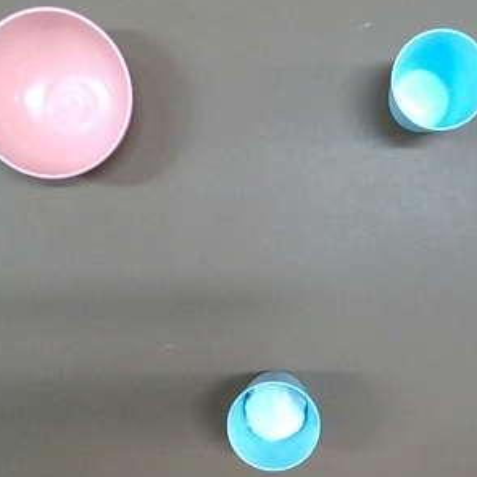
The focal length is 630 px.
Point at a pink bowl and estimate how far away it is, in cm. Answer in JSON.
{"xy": [49, 89], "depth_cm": 53.7}
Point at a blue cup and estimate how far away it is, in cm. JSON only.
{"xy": [439, 73], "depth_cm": 54.1}
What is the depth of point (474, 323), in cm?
58.3
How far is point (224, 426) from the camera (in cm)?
59.5
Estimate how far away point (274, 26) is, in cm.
54.7
